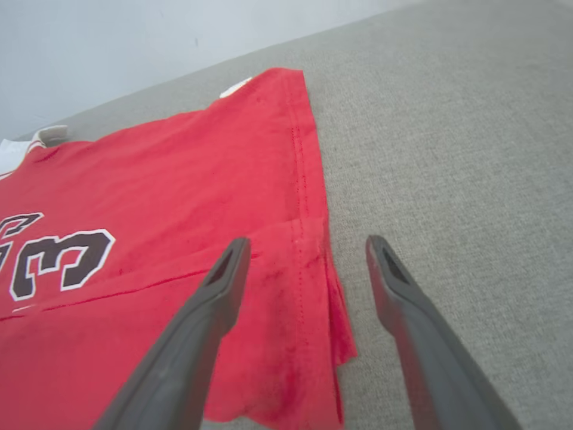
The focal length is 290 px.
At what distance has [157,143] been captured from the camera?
266mm

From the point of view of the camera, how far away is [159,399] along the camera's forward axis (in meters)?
0.058

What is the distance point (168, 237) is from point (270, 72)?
17.0 centimetres

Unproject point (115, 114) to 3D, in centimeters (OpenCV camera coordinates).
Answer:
(-19.6, -11.5, 36.2)

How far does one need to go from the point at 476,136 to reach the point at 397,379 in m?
0.152

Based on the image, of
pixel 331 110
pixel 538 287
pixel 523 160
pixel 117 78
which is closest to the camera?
pixel 538 287

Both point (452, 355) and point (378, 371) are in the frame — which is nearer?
point (452, 355)

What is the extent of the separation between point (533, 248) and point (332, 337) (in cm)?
10.2

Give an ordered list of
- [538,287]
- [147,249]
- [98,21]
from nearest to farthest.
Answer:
[538,287]
[147,249]
[98,21]

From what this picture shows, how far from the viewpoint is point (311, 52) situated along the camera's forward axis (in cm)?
31.6

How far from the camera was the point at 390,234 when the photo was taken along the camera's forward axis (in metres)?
0.149

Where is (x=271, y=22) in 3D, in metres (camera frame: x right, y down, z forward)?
(-0.024, -0.323, 0.516)

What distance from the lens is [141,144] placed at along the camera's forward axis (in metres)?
0.275

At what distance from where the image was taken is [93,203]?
0.243 metres

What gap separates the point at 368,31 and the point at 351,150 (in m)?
0.201

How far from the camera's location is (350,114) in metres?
0.221

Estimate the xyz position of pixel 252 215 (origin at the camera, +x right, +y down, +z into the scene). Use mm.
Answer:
(-21, 0, 185)

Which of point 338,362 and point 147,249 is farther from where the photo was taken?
point 147,249

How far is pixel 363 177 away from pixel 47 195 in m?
0.269

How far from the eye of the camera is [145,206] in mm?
221

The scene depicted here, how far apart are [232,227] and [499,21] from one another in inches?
12.37

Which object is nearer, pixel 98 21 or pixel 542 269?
pixel 542 269

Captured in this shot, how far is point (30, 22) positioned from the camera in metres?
0.511
